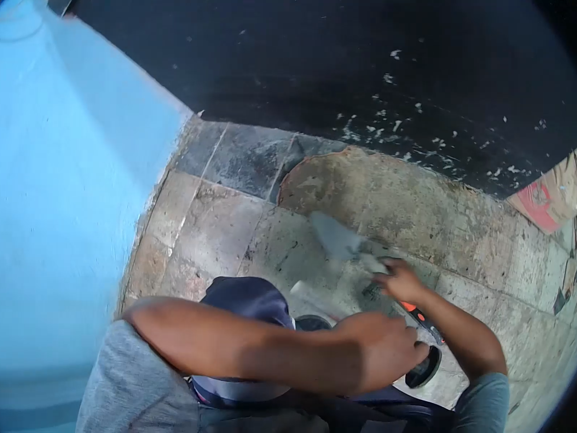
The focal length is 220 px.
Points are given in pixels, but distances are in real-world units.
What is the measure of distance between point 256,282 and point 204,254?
49.7cm

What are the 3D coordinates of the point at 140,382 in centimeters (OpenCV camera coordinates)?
(-13.4, 15.8, 13.0)

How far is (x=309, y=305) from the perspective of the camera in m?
0.231

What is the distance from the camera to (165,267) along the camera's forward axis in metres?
0.801

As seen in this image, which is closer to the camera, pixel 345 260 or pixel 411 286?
pixel 411 286

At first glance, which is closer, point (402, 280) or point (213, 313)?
point (213, 313)

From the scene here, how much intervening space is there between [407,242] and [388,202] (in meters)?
0.136

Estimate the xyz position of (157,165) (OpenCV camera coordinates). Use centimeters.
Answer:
(-56.4, -22.7, 83.1)

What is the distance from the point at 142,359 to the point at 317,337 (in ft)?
0.570

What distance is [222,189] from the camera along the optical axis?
2.637ft

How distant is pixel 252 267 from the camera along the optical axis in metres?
0.704

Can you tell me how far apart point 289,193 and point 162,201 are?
581 mm

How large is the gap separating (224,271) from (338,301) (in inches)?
15.30

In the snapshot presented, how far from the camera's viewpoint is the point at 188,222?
814 mm

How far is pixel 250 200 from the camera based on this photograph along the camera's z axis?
29.80 inches

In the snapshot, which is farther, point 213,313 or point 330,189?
point 330,189

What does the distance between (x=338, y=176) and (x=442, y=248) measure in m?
0.412

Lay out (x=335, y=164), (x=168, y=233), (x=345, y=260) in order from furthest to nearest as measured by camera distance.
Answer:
(x=168, y=233) > (x=335, y=164) > (x=345, y=260)

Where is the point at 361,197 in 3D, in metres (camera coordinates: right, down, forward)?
(0.227, -0.059, 0.665)

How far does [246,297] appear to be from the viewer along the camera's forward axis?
0.958 ft

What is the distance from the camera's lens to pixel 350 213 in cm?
66.3

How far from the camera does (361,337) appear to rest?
17.4 cm

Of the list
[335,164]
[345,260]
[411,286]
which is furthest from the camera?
[335,164]
